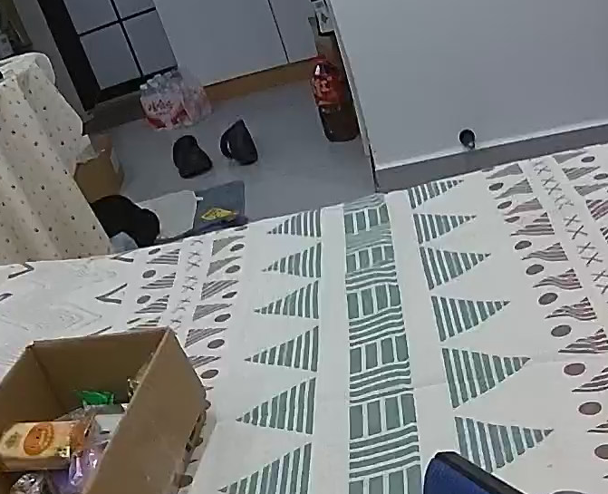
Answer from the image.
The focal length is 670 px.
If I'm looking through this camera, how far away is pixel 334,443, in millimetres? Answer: about 519 millimetres
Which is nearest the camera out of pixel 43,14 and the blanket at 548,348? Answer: the blanket at 548,348
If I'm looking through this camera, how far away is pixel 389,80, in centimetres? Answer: about 172.9 centimetres
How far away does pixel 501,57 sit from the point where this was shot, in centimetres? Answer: about 167.1 centimetres
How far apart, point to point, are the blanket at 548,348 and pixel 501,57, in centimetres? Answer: about 130.7 centimetres
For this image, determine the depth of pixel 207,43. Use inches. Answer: about 114.3 inches
